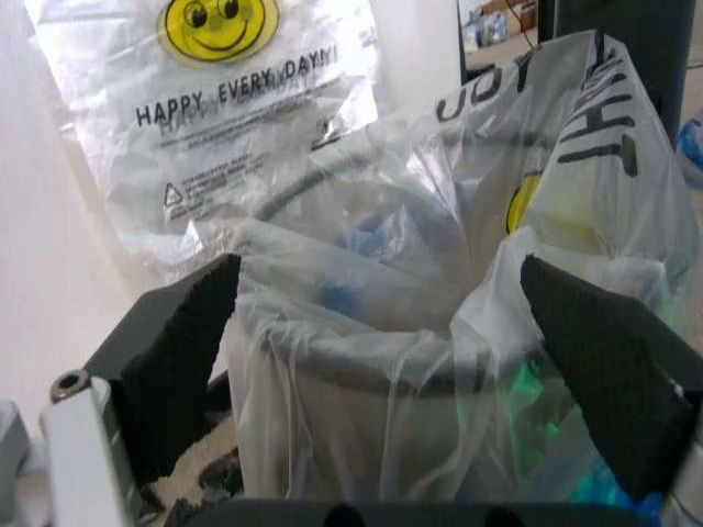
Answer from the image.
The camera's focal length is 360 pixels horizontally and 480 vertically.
<question>Tell me how far into the scene the spot at column 212, row 236 sits, measured from the camera. Answer in a sentence.</question>
<answer>I'd say 0.390 m.</answer>
<question>Where along the depth axis is the spot at column 49, row 245, counting from the camera? Tell me briefly.</question>
<answer>Close to 0.361 m.</answer>
<question>Checking: how far is the spot at column 59, row 288 from my camera right now? Answer in a sentence.</question>
<answer>That's 0.372 m.</answer>
<question>Depth to the spot at column 35, row 247, please. Answer in a sentence.</question>
<answer>The camera is 0.354 m from the spot at column 35, row 247.</answer>
